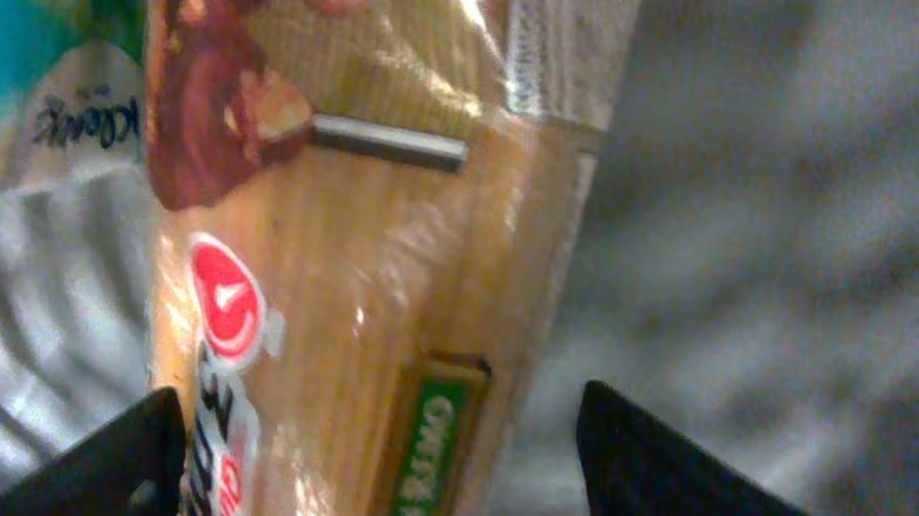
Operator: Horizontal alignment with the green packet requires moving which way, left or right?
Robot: Confirmed: left.
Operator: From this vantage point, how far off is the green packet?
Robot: About 71 millimeters from the camera.
